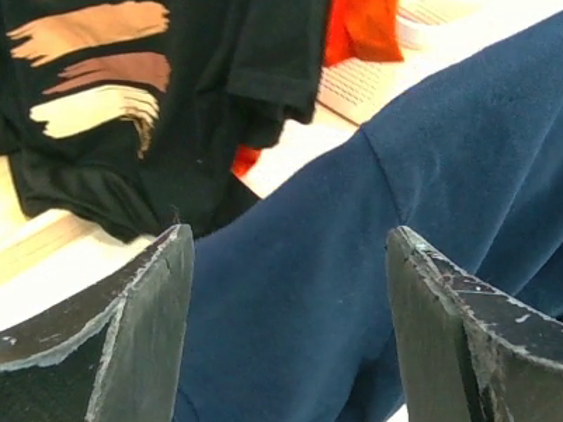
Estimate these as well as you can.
Compared with the spot at (x=72, y=170), is the spot at (x=325, y=11) closer to the camera? (yes/no)
yes
what's the real distance the spot at (x=405, y=118) to the spot at (x=56, y=324)
Use centimeters. Leave out the unit.
13.0
Tell me the distance from the camera to the spot at (x=496, y=103). Use centimeters. Leave out the unit.
18.4
